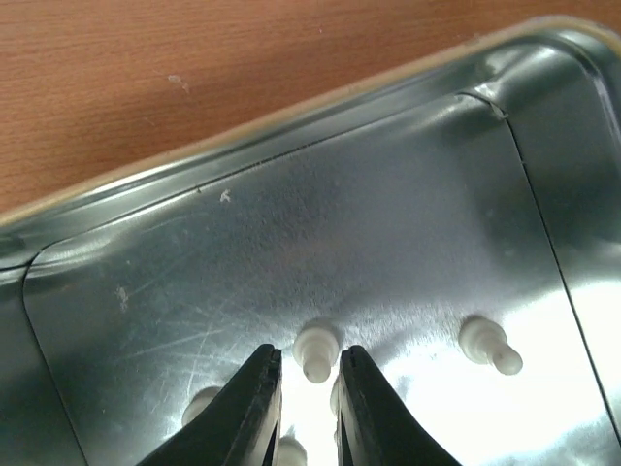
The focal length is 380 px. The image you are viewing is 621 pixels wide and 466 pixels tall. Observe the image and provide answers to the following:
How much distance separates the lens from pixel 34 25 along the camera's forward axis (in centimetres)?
13.3

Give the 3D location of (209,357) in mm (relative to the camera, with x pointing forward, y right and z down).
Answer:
(133, -35, 44)

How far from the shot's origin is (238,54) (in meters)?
0.134

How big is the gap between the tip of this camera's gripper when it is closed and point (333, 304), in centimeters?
3.8

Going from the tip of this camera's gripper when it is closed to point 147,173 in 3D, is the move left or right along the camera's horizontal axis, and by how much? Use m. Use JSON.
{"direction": "left", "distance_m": 0.037}

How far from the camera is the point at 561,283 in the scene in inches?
5.20

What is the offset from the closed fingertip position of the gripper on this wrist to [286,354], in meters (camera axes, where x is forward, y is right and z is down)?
(0.037, -0.010, 0.011)

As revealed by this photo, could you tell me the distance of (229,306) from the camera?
0.132 meters

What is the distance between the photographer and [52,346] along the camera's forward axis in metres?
0.132

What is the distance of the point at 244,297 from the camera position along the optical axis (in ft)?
0.433

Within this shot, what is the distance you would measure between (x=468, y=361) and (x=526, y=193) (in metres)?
0.062

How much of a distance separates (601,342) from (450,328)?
2.07 inches

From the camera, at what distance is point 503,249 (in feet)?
0.432

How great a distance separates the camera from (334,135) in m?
0.128

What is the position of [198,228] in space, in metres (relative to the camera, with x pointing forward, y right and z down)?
(0.131, -0.038, -0.001)

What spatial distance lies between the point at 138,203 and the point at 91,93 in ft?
0.150

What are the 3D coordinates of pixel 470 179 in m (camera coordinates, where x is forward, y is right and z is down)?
(0.131, 0.055, -0.018)

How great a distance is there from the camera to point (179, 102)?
13.4 cm

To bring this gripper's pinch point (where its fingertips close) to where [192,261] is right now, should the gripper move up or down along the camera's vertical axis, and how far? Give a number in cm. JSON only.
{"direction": "up", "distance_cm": 2.2}

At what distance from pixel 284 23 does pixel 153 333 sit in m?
0.118

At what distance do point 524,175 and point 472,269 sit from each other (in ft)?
0.122

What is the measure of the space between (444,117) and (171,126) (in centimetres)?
9.6
